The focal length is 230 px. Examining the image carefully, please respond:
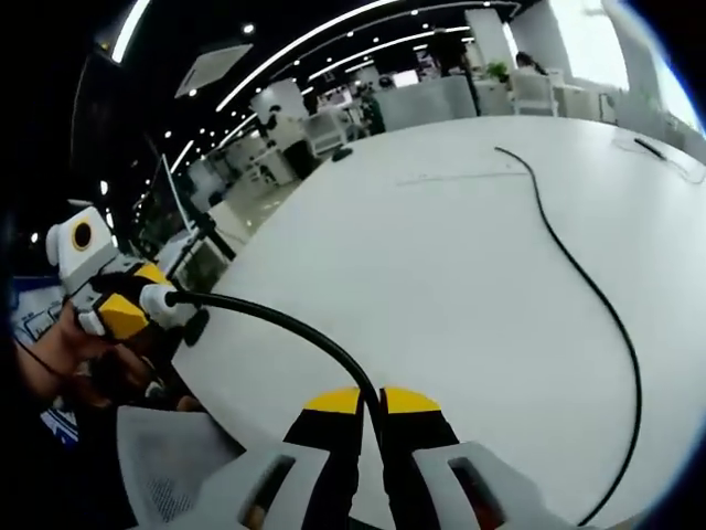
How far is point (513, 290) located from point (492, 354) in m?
0.082

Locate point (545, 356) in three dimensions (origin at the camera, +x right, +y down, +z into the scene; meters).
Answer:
(0.174, 0.079, 0.164)

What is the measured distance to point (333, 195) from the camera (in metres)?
0.616

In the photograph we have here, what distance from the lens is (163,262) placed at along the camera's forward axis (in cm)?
52.0

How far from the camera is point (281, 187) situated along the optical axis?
3887 millimetres

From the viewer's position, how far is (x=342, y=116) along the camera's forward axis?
7.941 feet

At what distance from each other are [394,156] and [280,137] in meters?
2.933

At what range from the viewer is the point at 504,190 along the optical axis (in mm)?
353

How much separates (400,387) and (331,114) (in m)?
2.834

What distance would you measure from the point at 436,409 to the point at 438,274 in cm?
23.0

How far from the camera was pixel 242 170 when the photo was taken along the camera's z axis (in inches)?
182.49

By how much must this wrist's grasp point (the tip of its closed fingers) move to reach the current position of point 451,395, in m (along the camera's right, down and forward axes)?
(0.077, 0.051, 0.059)

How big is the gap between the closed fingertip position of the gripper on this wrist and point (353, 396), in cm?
3.7

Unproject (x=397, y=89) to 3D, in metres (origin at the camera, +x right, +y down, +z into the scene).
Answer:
(0.157, -0.864, 0.837)

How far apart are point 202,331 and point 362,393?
50.1cm

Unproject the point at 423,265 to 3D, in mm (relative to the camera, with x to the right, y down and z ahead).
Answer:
(80, -12, 312)

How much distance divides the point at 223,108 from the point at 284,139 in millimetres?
2911

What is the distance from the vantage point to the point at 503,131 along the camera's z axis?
55.3cm

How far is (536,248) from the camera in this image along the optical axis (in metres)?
0.247

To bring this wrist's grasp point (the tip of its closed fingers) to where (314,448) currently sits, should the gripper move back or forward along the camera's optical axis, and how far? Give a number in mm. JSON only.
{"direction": "back", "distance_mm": 74}

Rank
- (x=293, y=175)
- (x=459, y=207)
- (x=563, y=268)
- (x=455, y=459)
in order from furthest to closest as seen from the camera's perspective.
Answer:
(x=293, y=175) > (x=459, y=207) > (x=563, y=268) > (x=455, y=459)

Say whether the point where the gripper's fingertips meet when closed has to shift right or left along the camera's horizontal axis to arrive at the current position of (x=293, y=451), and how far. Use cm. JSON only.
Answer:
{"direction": "left", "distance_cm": 2.4}

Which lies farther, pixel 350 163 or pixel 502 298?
pixel 350 163

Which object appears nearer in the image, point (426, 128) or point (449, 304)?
point (449, 304)

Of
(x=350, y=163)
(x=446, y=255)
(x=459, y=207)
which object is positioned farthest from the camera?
(x=350, y=163)

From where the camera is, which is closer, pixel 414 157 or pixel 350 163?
pixel 414 157

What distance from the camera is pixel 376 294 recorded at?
310 millimetres
